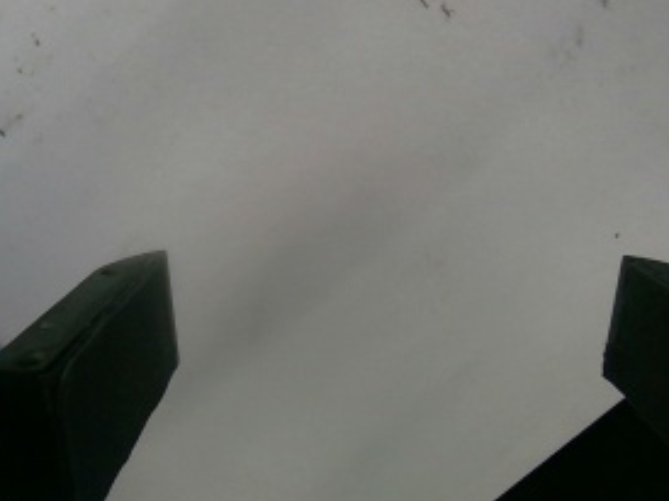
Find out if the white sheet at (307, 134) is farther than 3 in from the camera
yes
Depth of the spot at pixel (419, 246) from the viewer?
7.3 in
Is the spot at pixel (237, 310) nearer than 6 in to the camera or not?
no
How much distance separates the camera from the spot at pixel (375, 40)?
6.7 in
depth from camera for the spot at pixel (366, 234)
7.2 in
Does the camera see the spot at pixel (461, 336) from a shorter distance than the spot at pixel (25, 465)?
no
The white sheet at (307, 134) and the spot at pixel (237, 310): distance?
2.6 in
